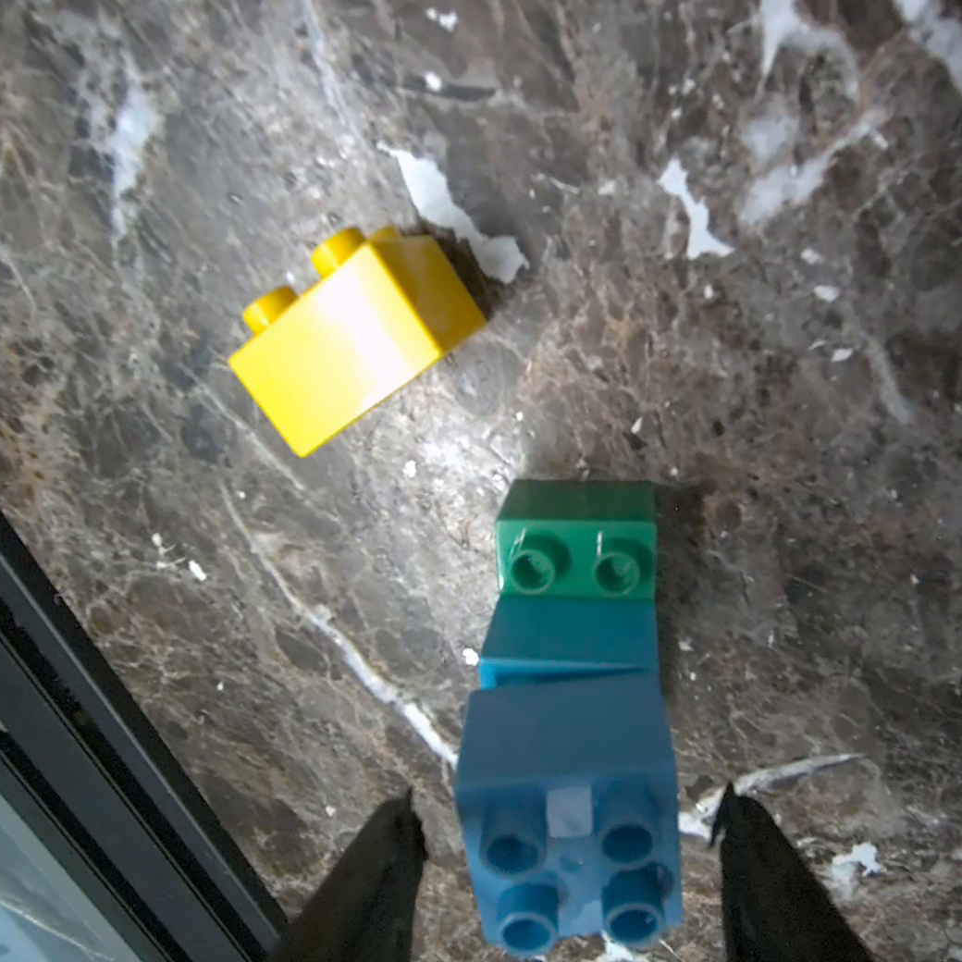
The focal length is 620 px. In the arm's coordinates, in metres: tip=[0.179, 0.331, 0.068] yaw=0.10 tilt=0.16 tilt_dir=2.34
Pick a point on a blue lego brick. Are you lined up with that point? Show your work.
Blue lego brick: pixel (566, 758)
Spot straight below the gripper: (565, 822)
Offset right in the picture ≈ 0.000 m
Offset up in the picture ≈ 0.014 m
Picture right, in the arm's axes = (cos(yaw), sin(yaw)) = (cos(0.10), sin(0.10)) = (0.995, 0.100)
Picture up, in the arm's axes = (-sin(yaw), cos(yaw)) = (-0.100, 0.995)
Move = offset right · picture right + offset up · picture up = 0.000 · (0.995, 0.100) + 0.014 · (-0.100, 0.995) = (-0.001, 0.014) m
Goal = tip + move = (0.179, 0.331) + (-0.001, 0.014) = (0.178, 0.345) m
Distance to move = √((-0.001)² + 0.014²) = 0.014 m
Lined up (within 0.02 m)? 0.014 < 0.02, so yes
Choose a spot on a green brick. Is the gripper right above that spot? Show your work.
Green brick: pixel (573, 530)
Spot straight below the gripper: (565, 822)
Offset right in the picture ≈ -0.002 m
Offset up in the picture ≈ 0.029 m
Picture right, in the arm's axes = (cos(yaw), sin(yaw)) = (cos(0.10), sin(0.10)) = (0.995, 0.100)
Picture up, in the arm's axes = (-sin(yaw), cos(yaw)) = (-0.100, 0.995)
Move = offset right · picture right + offset up · picture up = -0.002 · (0.995, 0.100) + 0.029 · (-0.100, 0.995) = (-0.005, 0.029) m
Goal = tip + move = (0.179, 0.331) + (-0.005, 0.029) = (0.174, 0.360) m
Distance to move = √((-0.005)² + 0.029²) = 0.029 m
Lined up (within 0.02 m)? 0.029 ≥ 0.02, so no
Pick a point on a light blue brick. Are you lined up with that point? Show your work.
Light blue brick: pixel (554, 638)
Spot straight below the gripper: (565, 822)
Offset right in the picture ≈ -0.004 m
Offset up in the picture ≈ 0.016 m
Picture right, in the arm's axes = (cos(yaw), sin(yaw)) = (cos(0.10), sin(0.10)) = (0.995, 0.100)
Picture up, in the arm's axes = (-sin(yaw), cos(yaw)) = (-0.100, 0.995)
Move = offset right · picture right + offset up · picture up = -0.004 · (0.995, 0.100) + 0.016 · (-0.100, 0.995) = (-0.006, 0.016) m
Goal = tip + move = (0.179, 0.331) + (-0.006, 0.016) = (0.173, 0.347) m
Distance to move = √((-0.006)² + 0.016²) = 0.017 m
Lined up (within 0.02 m)? 0.017 < 0.02, so yes
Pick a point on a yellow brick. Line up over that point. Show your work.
Yellow brick: pixel (344, 341)
Spot straight below the gripper: (565, 822)
Offset right in the picture ≈ -0.038 m
Offset up in the picture ≈ 0.063 m
Picture right, in the arm's axes = (cos(yaw), sin(yaw)) = (cos(0.10), sin(0.10)) = (0.995, 0.100)
Picture up, in the arm's axes = (-sin(yaw), cos(yaw)) = (-0.100, 0.995)
Move = offset right · picture right + offset up · picture up = -0.038 · (0.995, 0.100) + 0.063 · (-0.100, 0.995) = (-0.044, 0.059) m
Goal = tip + move = (0.179, 0.331) + (-0.044, 0.059) = (0.135, 0.390) m
Distance to move = √((-0.044)² + 0.059²) = 0.074 m
Lined up before moving (within 0.02 m)? 0.074 ≥ 0.02, so no
